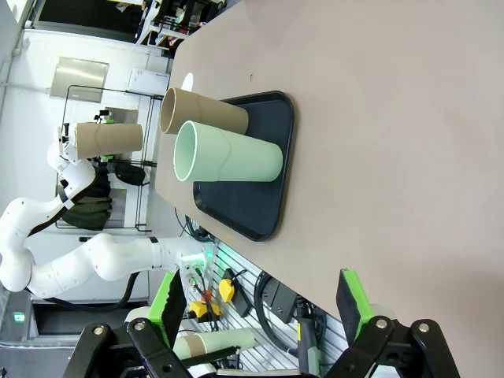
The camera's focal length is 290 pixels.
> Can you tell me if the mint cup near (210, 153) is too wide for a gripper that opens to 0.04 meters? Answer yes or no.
yes
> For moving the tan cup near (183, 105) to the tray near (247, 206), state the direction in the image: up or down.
down
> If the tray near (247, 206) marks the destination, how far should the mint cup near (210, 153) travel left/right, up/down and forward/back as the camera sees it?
right: 0.047 meters, down: 0.076 meters, forward: 0.168 meters
